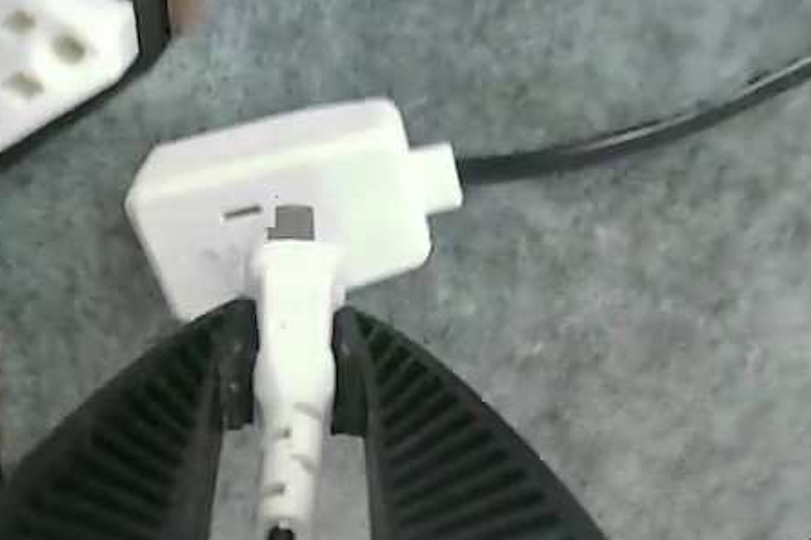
How wide is the white moulded plug, so I know how far to open the claw?
Answer: 12 millimetres
The white moulded plug length?
Options: 30 millimetres | 43 millimetres
Answer: 43 millimetres
Quick check: how far is the white moulded plug near x=295, y=280 from the boxy white socket near x=302, y=200?
Answer: 17 millimetres
Estimate the camera's range to the boxy white socket.
Options: 137 millimetres | 74 millimetres | 254 millimetres
Answer: 137 millimetres
